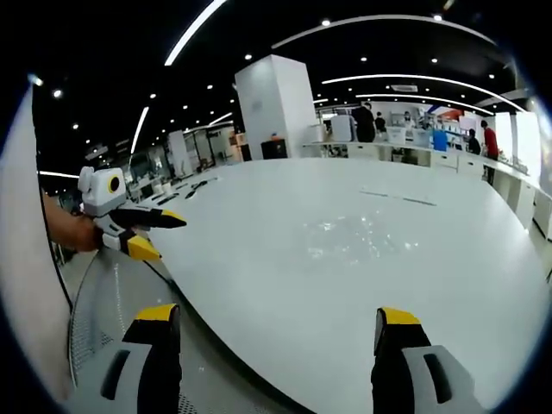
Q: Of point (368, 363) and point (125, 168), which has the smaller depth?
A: point (368, 363)
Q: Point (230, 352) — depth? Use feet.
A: 0.6
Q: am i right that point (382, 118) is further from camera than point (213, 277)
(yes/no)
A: yes
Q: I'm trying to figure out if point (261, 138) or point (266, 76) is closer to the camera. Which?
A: point (266, 76)
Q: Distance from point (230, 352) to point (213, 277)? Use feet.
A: 0.5
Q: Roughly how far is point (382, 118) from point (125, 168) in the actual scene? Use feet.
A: 29.5
